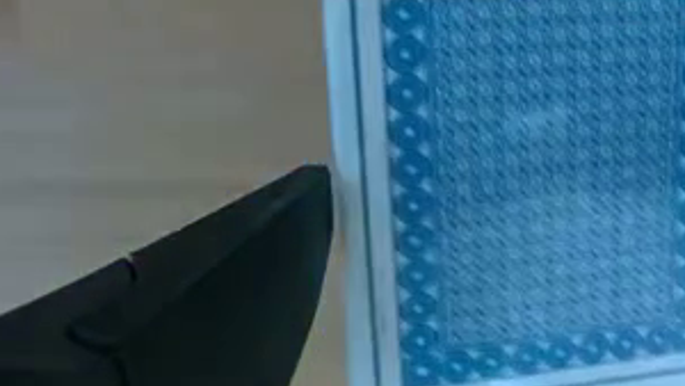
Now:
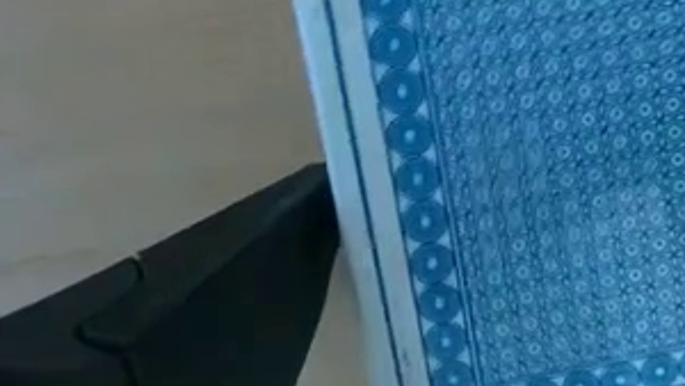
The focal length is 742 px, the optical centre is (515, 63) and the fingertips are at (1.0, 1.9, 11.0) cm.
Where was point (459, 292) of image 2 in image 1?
[435, 267]
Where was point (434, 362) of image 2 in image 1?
[406, 325]
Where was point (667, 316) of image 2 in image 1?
[606, 302]
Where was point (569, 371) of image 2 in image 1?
[518, 341]
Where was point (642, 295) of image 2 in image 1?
[587, 283]
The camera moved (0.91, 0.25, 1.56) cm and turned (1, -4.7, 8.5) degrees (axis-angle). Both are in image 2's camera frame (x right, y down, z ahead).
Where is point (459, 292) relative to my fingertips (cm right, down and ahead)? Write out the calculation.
Match in image 1: (435, 267)
Lens distortion: small
Corrected for the turn = (435, 267) rotated by (-1, 4.7, -8.5) degrees = (528, 285)
Parallax in x = 528 − 459 = 69 px
Pixels from centre = 528 − 515 = 13 px
Depth = (focal length × move right − pixels from centre × move ahead) ÷ parallax = (742 × 0.91 − 13 × 1.56) ÷ 69 = (675.22 − 20.28) ÷ 69 = 654.94 ÷ 69 = 9.5 cm
Right of the camera = (x − centre x) × depth ÷ focal length = (459 − 515) × 9.5 ÷ 742 = -0.7 cm
Down from the camera = (y − centre y) × depth ÷ focal length = (292 − 63) × 9.5 ÷ 742 = 2.9 cm
From the fingertips = (right, down, depth) − fingertips = (-0.7, 2.9, 9.5) − (1.0, 1.9, 11.0) = (-1.7, 1.0, -1.5) cm
Between the fingers? yes
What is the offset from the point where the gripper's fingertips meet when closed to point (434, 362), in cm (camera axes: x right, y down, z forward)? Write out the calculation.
Match in image 1: (406, 325)
Lens distortion: small
Corrected for the turn = (406, 325) rotated by (-1, 4.7, -8.5) degrees = (508, 347)
Parallax in x = 508 − 434 = 74 px
Pixels from centre = 508 − 515 = -7 px
Depth = (focal length × move right − pixels from centre × move ahead) ÷ parallax = (742 × 0.91 − (-7) × 1.56) ÷ 74 = (675.22 − (-10.92)) ÷ 74 = 686.14 ÷ 74 = 9.3 cm
Right of the camera = (x − centre x) × depth ÷ focal length = (434 − 515) × 9.3 ÷ 742 = -1.0 cm
Down from the camera = (y − centre y) × depth ÷ focal length = (362 − 63) × 9.3 ÷ 742 = 3.7 cm
From the fingertips = (right, down, depth) − fingertips = (-1.0, 3.7, 9.3) − (1.0, 1.9, 11.0) = (-2.0, 1.8, -1.7) cm
Between the fingers? maybe
